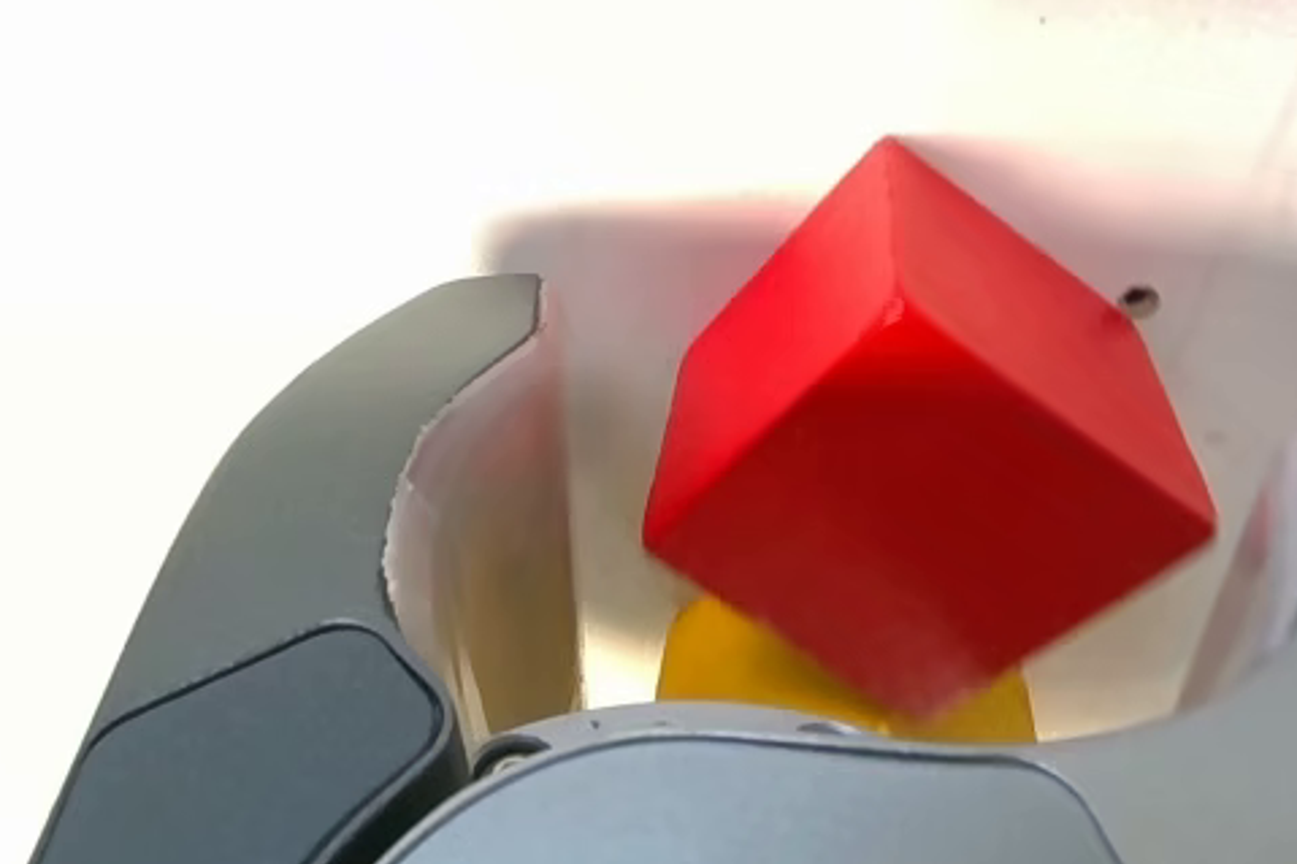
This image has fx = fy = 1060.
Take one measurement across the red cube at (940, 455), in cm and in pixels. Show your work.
True size: about 5.2 cm
Endpoints: (801, 648), (1071, 275)
Apparent size = sqrt((1071 - 801)^2 + (648 - 275)^2) = 460 px
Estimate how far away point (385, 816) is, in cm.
6.3
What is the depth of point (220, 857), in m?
0.061
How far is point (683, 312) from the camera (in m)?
0.138
